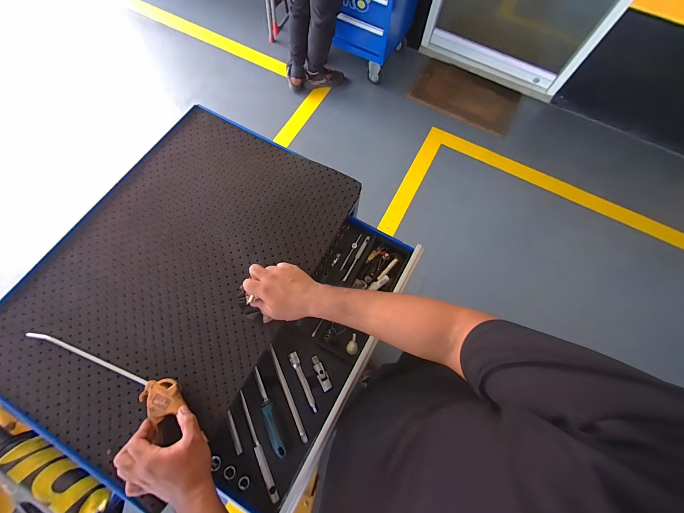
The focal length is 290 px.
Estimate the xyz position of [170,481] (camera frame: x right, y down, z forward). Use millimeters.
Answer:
(-247, 323, 416)

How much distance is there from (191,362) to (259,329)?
0.129m

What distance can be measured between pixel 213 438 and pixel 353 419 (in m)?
0.273

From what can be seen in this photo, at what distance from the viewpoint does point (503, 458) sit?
0.702 ft

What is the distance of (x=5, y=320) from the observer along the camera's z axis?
52.3 cm

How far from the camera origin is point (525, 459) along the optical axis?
0.206 meters

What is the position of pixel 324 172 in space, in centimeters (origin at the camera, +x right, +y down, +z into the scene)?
(-3.8, -18.6, 63.8)

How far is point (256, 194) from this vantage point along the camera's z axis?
62.1cm

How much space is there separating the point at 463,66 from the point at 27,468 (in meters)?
2.864

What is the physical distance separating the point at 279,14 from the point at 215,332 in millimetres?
2614

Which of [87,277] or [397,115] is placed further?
[397,115]

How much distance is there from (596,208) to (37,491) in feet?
9.084

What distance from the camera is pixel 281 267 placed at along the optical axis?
52.5 cm

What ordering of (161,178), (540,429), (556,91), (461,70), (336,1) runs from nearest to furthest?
(540,429), (161,178), (336,1), (556,91), (461,70)

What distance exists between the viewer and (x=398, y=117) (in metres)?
2.020

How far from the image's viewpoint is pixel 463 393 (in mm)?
341

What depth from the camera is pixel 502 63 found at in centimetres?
210.9

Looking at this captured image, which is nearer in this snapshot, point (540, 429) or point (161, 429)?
point (540, 429)

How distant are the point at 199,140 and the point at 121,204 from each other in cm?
21.9

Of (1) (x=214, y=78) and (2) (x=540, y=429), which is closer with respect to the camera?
(2) (x=540, y=429)

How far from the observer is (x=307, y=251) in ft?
1.921

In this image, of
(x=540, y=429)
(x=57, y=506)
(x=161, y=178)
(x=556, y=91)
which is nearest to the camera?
(x=540, y=429)

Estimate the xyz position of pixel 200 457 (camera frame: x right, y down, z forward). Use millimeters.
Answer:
(-212, 302, 433)
